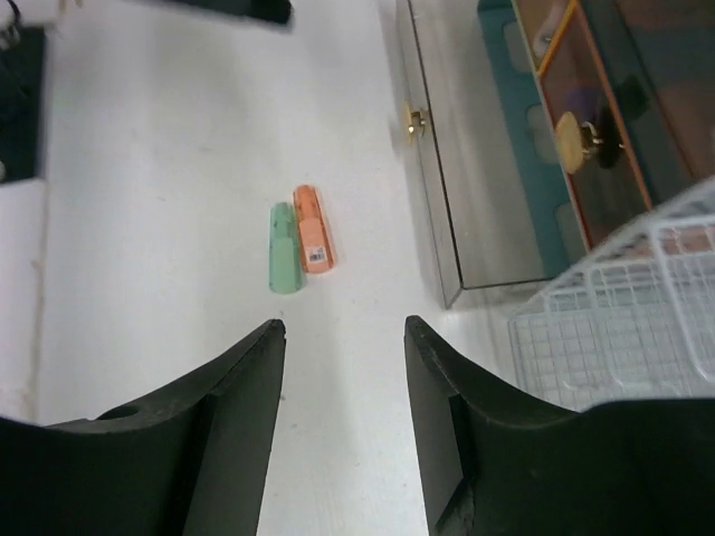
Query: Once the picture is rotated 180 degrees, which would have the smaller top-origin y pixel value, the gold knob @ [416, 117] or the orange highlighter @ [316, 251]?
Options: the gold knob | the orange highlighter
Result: the orange highlighter
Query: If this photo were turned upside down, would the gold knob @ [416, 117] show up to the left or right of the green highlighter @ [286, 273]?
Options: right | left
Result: left
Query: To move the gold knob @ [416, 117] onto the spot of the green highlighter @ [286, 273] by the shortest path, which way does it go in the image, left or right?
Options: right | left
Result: left
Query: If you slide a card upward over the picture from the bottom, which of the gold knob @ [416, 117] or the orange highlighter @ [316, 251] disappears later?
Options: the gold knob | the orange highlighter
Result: the gold knob
